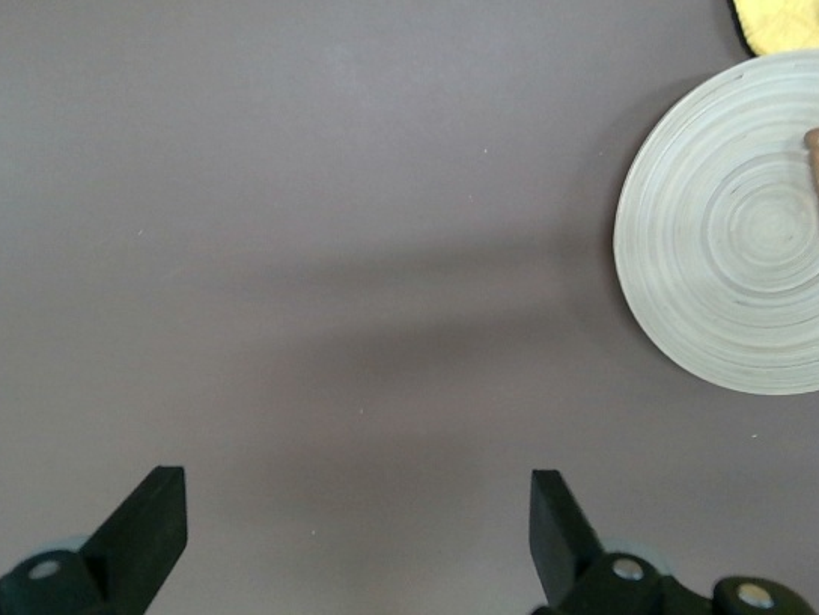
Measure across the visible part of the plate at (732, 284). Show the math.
Real size ~ 29.4 cm
Edges: (744, 64), (744, 391)
Apparent size = 391 - 64 = 327 px
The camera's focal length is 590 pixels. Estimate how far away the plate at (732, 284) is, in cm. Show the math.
Depth = focal length * real size / apparent size = 590 * 29.4 / 327 = 53.0 cm
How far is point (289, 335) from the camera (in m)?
0.574
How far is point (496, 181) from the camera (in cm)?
53.5
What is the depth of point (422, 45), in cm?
51.4
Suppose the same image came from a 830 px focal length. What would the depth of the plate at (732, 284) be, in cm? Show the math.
Depth = focal length * real size / apparent size = 830 * 29.4 / 327 = 74.6 cm
